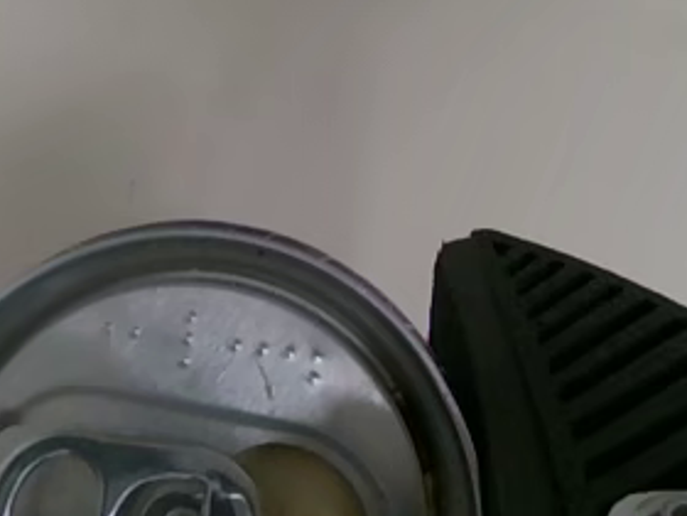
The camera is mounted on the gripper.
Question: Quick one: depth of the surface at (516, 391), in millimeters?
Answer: 97mm

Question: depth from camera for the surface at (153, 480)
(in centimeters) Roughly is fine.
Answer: 9cm

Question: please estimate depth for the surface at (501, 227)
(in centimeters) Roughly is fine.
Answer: 25cm

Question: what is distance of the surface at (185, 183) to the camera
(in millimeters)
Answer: 242mm

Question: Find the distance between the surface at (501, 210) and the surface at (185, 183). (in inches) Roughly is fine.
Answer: 3in

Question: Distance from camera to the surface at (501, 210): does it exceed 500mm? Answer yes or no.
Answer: No

